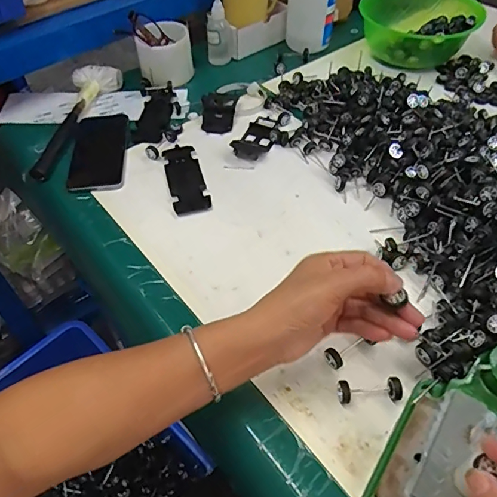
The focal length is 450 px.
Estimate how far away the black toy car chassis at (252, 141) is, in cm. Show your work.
Edges: (274, 120), (238, 157)
Real span across the line of sight ≈ 7.5 cm
Apparent span = sqrt((274 - 238)^2 + (157 - 120)^2) = 52 px
Distance from the camera = focal length * real span / apparent span = 450 * 7.5 / 52 = 64.9 cm
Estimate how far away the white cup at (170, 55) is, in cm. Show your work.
Edges: (164, 20), (164, 86)
Real span across the line of sight ≈ 10.8 cm
Apparent span = 86 - 20 = 66 px
Distance from the camera = focal length * real span / apparent span = 450 * 10.8 / 66 = 73.6 cm
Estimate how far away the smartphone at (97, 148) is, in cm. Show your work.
Edges: (97, 117), (97, 190)
Real span across the line of sight ≈ 10.5 cm
Apparent span = 190 - 117 = 73 px
Distance from the camera = focal length * real span / apparent span = 450 * 10.5 / 73 = 64.7 cm
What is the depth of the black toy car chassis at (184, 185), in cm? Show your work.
Edges: (177, 145), (193, 213)
Real span across the line of sight ≈ 9.3 cm
Apparent span = sqrt((193 - 177)^2 + (213 - 145)^2) = 70 px
Distance from the camera = focal length * real span / apparent span = 450 * 9.3 / 70 = 59.8 cm
